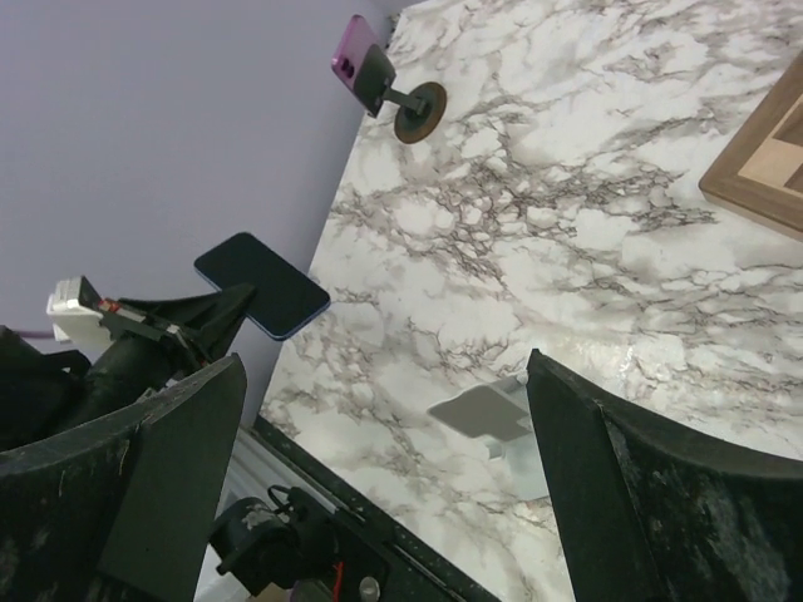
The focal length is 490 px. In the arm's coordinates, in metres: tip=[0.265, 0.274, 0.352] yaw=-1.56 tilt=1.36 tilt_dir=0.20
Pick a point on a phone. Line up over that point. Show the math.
Phone: pixel (289, 300)
Spot straight below the gripper: (684, 459)
Offset right in the image ≈ -0.267 m
Offset up in the image ≈ 0.155 m
Image right, in the arm's axes = (cos(yaw), sin(yaw)) = (cos(-1.56), sin(-1.56)) = (0.011, -1.000)
Image up, in the arm's axes = (-sin(yaw), cos(yaw)) = (1.000, 0.011)
Move = offset right × image right + offset up × image up = -0.267 × (0.011, -1.000) + 0.155 × (1.000, 0.011) = (0.152, 0.269) m
Target = tip + move = (0.265, 0.274) + (0.152, 0.269) = (0.417, 0.543) m
Distance to move = √(0.152² + 0.269²) = 0.309 m
Lined up before the move (within 0.02 m)? 0.309 ≥ 0.02, so no
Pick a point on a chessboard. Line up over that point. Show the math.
Chessboard: pixel (754, 178)
Spot straight below the gripper: (684, 459)
Offset right in the image ≈ 0.101 m
Offset up in the image ≈ 0.195 m
Image right, in the arm's axes = (cos(yaw), sin(yaw)) = (cos(-1.56), sin(-1.56)) = (0.011, -1.000)
Image up, in the arm's axes = (-sin(yaw), cos(yaw)) = (1.000, 0.011)
Move = offset right × image right + offset up × image up = 0.101 × (0.011, -1.000) + 0.195 × (1.000, 0.011) = (0.196, -0.099) m
Target = tip + move = (0.265, 0.274) + (0.196, -0.099) = (0.461, 0.175) m
Distance to move = √(0.196² + (-0.099)²) = 0.220 m
Lined up before the move (within 0.02 m)? 0.220 ≥ 0.02, so no
